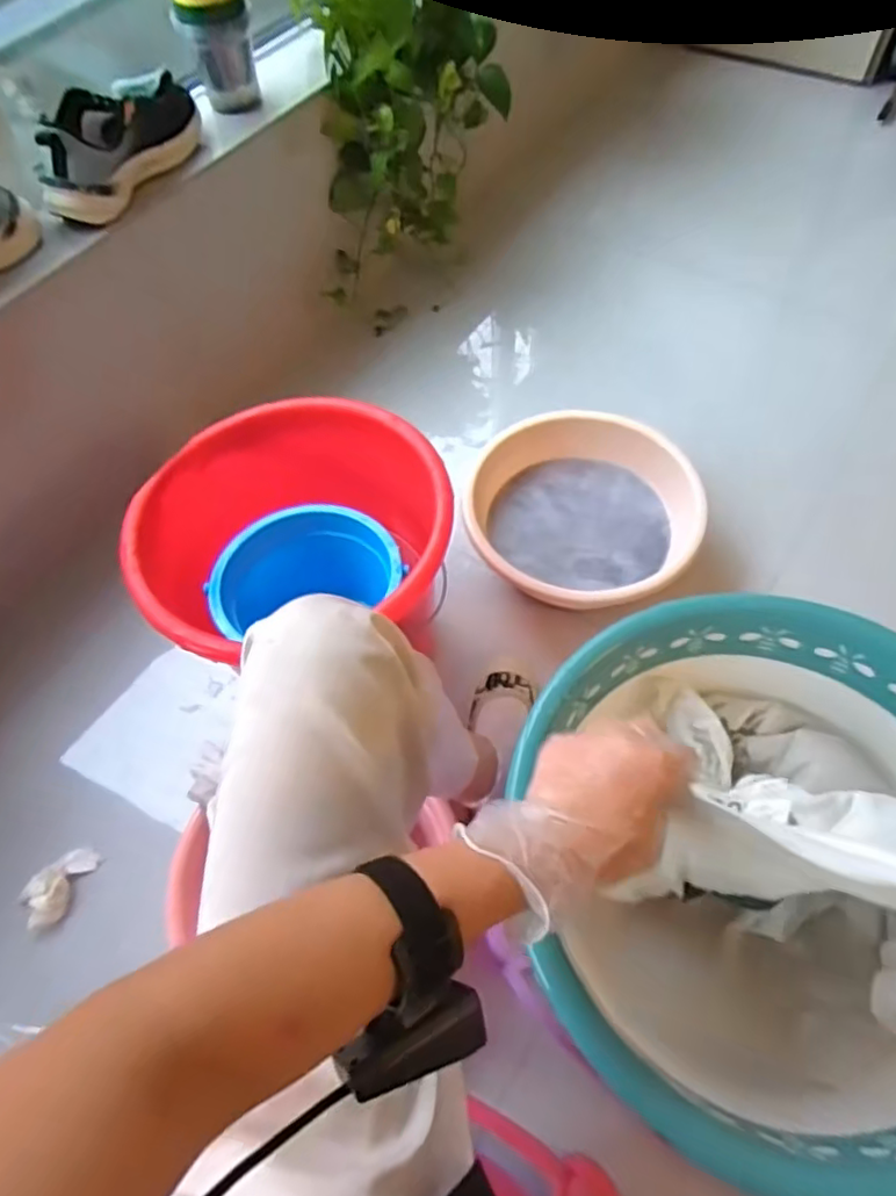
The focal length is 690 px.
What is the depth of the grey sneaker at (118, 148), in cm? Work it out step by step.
Edges: (34, 138), (202, 138)
True size parallel to the image plane ≈ 22.8 cm
Apparent size = 202 − 34 = 168 px
Depth = focal length × true size ÷ apparent size = 690 × 22.8 ÷ 168 = 93.6 cm
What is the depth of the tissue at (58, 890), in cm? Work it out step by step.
Edges: (82, 847), (29, 930)
True size parallel to the image plane ≈ 11.6 cm
Apparent size = √((82 − 29)² + (930 − 847)²) = 98 px
Depth = focal length × true size ÷ apparent size = 690 × 11.6 ÷ 98 = 81.7 cm
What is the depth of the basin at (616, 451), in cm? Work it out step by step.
Edges: (462, 511), (708, 511)
True size parallel to the image plane ≈ 35.0 cm
Apparent size = 708 − 462 = 246 px
Depth = focal length × true size ÷ apparent size = 690 × 35.0 ÷ 246 = 98.2 cm
